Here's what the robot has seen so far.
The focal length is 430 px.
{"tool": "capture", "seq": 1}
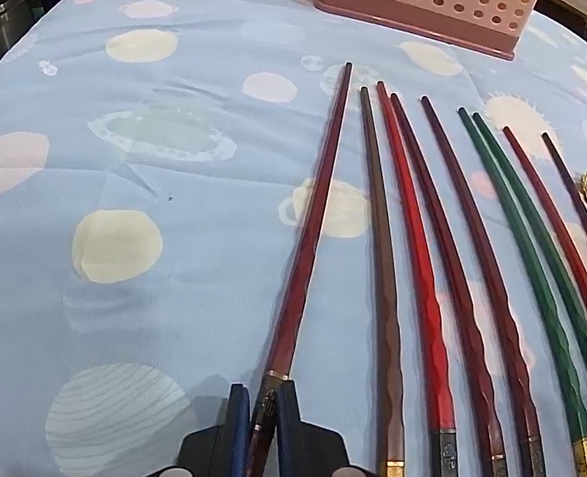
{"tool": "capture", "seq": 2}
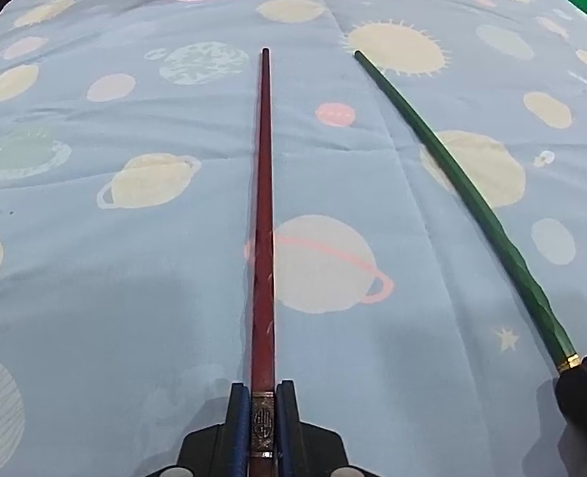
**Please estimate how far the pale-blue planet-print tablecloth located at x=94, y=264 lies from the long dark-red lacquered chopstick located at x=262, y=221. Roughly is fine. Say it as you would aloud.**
sixty-seven millimetres

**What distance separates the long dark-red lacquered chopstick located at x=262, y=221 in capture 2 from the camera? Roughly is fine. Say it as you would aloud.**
one hundred sixty-three millimetres

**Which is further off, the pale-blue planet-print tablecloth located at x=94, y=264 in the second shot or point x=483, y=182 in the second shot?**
point x=483, y=182 in the second shot

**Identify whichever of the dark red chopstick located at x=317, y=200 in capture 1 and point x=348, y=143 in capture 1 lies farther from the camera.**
point x=348, y=143 in capture 1

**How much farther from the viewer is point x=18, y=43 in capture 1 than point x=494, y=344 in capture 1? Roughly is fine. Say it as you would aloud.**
eighty-two millimetres

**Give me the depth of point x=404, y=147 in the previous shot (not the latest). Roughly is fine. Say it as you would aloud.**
two hundred nineteen millimetres

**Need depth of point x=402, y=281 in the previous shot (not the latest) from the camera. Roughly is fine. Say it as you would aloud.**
one hundred sixty-six millimetres

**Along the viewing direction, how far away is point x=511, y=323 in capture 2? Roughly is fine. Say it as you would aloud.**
one hundred forty-two millimetres

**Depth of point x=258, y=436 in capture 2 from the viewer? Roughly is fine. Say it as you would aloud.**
one hundred eight millimetres

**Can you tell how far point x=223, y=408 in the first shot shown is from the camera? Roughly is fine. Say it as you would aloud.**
one hundred twenty-four millimetres

